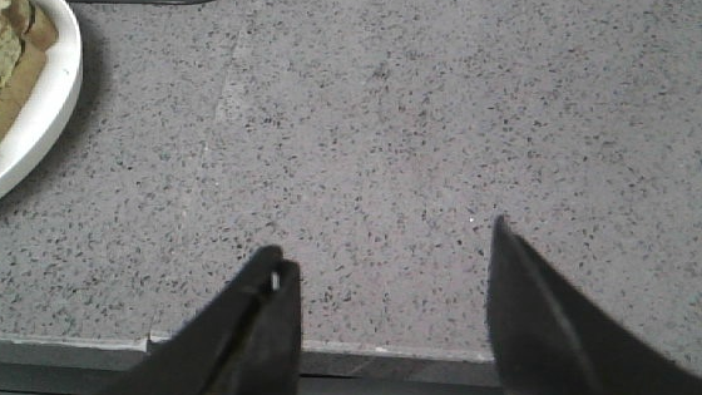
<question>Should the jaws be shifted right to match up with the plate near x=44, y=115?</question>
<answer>No</answer>
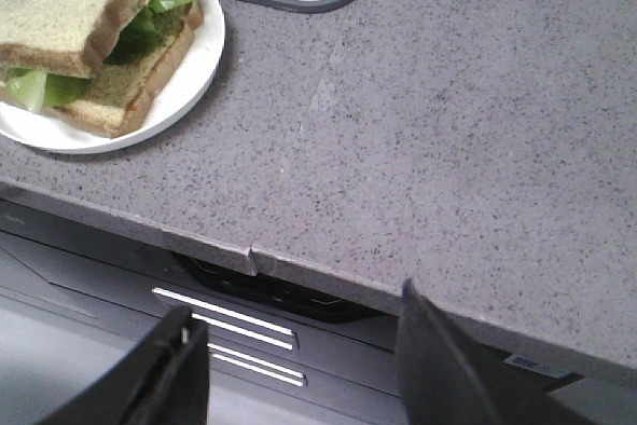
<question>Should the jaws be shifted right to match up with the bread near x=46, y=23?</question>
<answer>No</answer>
